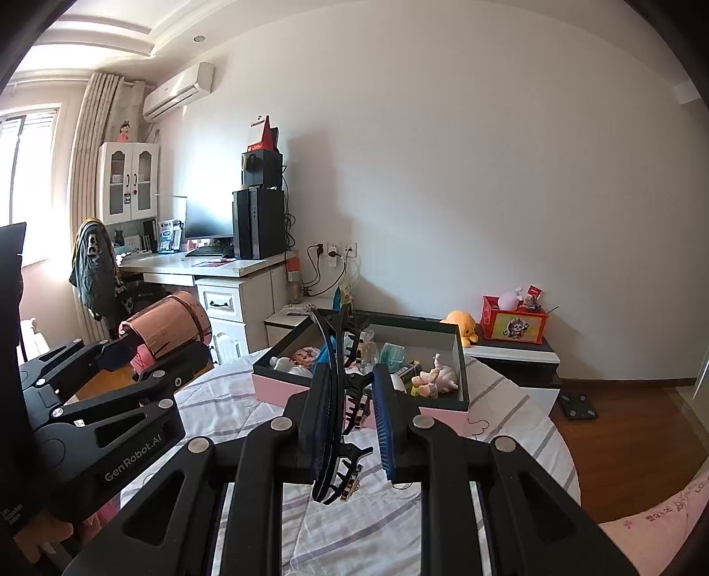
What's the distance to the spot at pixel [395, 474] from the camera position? That's 63 mm.
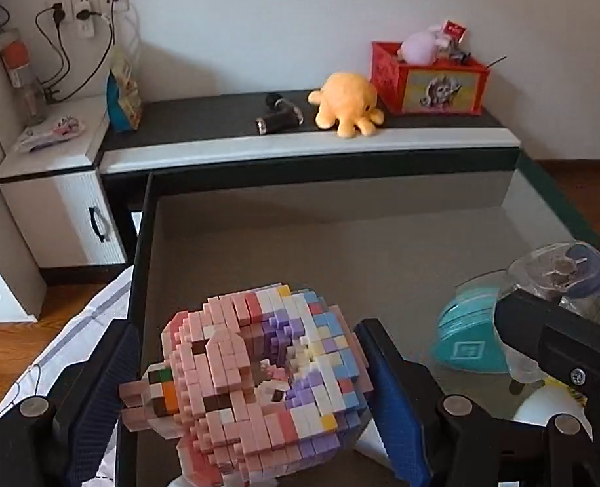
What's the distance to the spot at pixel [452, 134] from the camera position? That's 1057 mm.
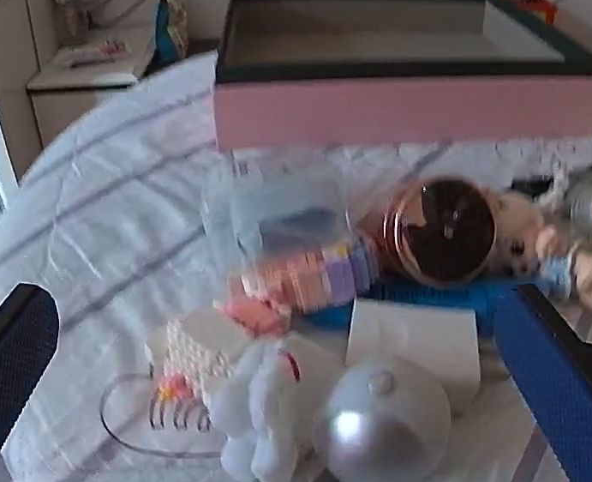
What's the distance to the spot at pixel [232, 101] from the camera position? That's 320 mm.
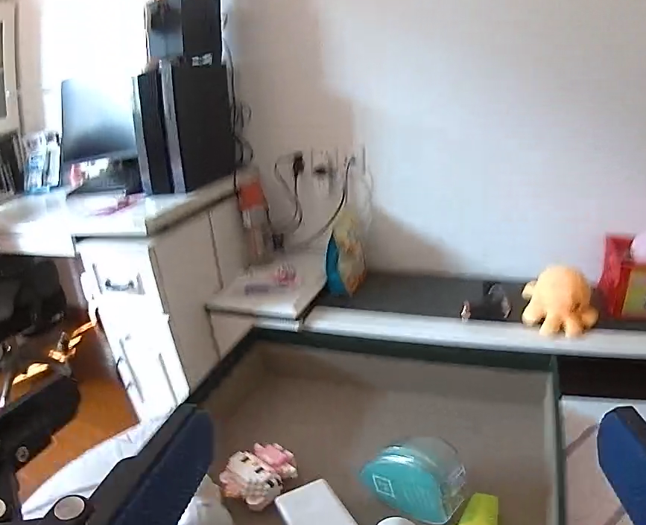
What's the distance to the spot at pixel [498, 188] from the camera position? That's 1237 mm.
